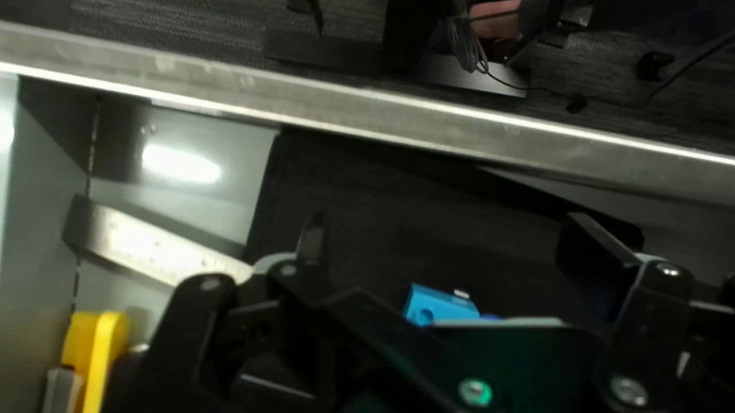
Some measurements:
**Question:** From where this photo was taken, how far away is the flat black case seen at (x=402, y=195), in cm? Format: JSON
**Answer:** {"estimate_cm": 22.5}

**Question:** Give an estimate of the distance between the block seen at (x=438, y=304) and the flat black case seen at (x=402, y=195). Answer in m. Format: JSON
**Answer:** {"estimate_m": 0.060}

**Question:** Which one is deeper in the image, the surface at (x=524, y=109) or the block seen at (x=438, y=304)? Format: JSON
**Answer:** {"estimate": "surface at (x=524, y=109)"}

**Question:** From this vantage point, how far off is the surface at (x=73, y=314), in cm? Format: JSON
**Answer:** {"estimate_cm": 24.6}

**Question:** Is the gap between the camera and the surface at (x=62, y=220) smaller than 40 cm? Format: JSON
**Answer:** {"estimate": true}

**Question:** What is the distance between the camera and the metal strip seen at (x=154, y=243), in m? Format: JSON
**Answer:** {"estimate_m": 0.228}

